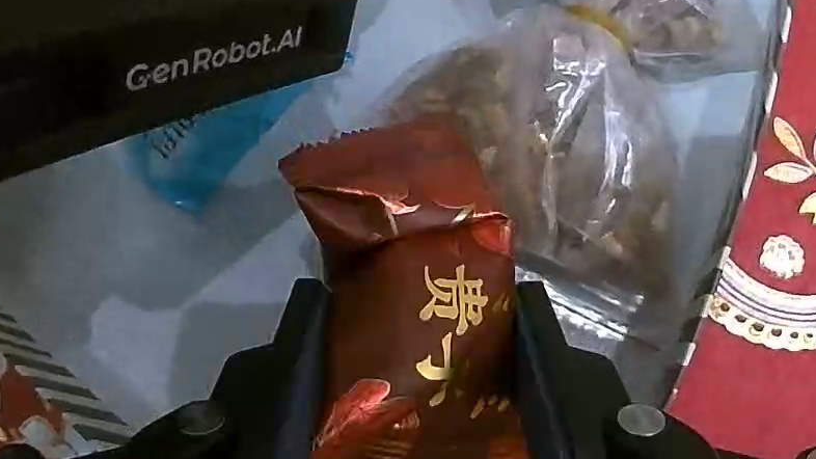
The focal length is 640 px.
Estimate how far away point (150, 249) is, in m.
0.194
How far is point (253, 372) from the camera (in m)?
0.085
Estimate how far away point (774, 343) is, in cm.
13.9
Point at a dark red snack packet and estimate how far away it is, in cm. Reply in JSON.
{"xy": [409, 226], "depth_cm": 11.1}
